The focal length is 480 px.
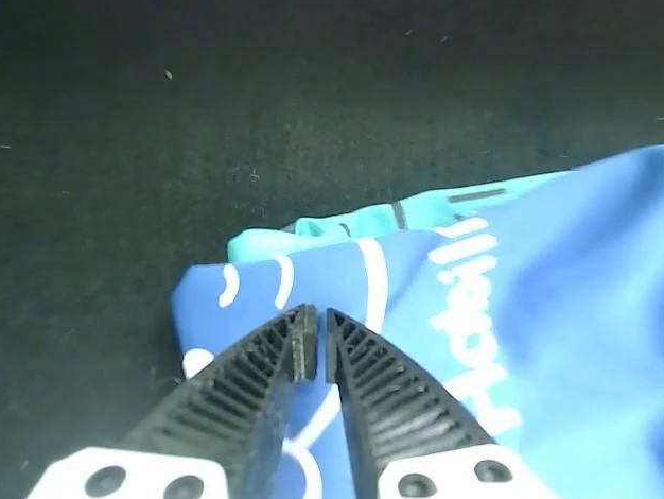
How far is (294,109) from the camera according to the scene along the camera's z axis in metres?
0.18

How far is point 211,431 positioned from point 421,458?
37 mm

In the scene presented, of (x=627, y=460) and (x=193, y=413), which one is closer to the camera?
(x=193, y=413)

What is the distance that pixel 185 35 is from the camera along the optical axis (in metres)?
0.18

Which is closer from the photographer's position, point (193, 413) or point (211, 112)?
point (193, 413)

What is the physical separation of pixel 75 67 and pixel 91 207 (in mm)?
52

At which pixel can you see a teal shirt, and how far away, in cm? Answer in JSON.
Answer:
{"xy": [345, 223], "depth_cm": 15.5}

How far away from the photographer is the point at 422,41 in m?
0.19

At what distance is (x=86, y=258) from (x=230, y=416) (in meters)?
0.10

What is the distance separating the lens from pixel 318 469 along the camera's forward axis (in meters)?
0.13

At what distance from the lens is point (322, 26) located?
0.19m

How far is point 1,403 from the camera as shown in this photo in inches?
6.19

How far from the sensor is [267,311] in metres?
0.13

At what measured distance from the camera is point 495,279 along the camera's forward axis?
0.14m

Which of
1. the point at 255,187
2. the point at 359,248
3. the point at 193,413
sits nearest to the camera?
the point at 193,413

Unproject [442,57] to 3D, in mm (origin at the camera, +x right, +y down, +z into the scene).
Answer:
(44, -76, 188)

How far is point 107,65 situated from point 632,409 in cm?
20.8

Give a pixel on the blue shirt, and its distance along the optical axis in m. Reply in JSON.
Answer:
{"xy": [568, 347], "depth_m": 0.140}

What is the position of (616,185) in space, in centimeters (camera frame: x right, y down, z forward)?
(8.3, -1.9, 13.8)
